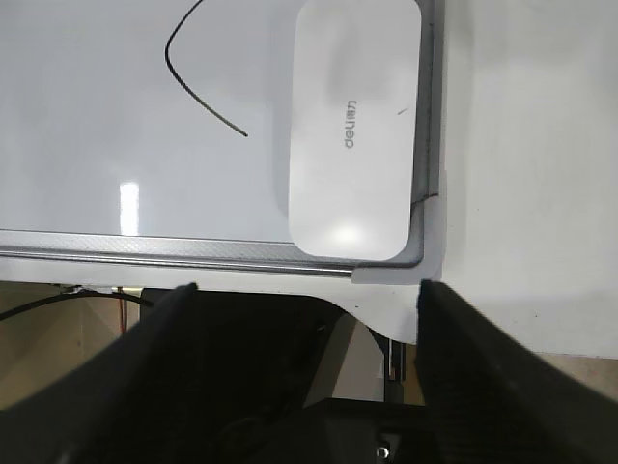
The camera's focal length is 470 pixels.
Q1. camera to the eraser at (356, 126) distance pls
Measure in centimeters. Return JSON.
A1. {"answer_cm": 23}

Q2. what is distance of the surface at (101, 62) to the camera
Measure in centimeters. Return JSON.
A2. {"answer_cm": 29}

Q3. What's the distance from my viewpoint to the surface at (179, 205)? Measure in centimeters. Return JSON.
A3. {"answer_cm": 29}

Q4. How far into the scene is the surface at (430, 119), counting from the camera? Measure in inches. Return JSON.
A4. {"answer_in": 10}

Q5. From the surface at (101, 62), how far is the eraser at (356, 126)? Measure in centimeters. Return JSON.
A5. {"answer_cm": 17}

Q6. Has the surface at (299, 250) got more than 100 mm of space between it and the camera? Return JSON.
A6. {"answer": true}

